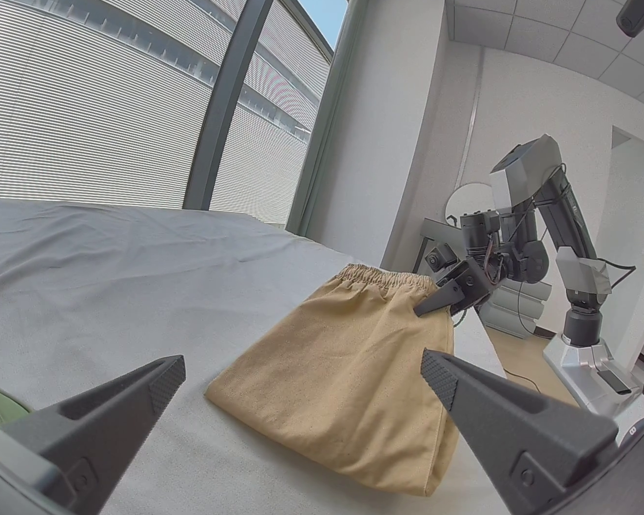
Is the camera more than 2 m away from the surface at (447,162)?
Answer: yes
Is the camera more than 3 m away from the surface at (423,229)?
Answer: no
Is the camera more than 0.8 m away from the surface at (266,305)?
Answer: no
Is the camera more than 0.8 m away from the surface at (314,77)?
Answer: yes
Is the camera more than 0.2 m away from the surface at (330,296)?
Answer: yes
Is the camera more than 1.6 m away from the surface at (340,238)?
Answer: yes
